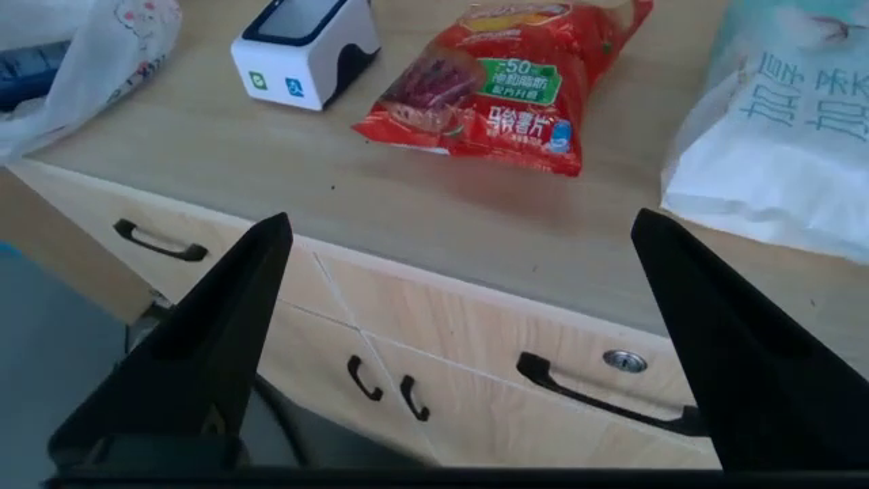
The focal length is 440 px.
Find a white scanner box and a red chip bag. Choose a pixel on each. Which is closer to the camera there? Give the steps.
White scanner box: pixel (302, 50), depth ~ 36.2 cm
Red chip bag: pixel (505, 83), depth ~ 28.1 cm
Comparison: 28.1 < 36.2
Answer: red chip bag
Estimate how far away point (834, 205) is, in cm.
20.2
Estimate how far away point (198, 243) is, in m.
0.405
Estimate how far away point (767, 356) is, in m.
0.075
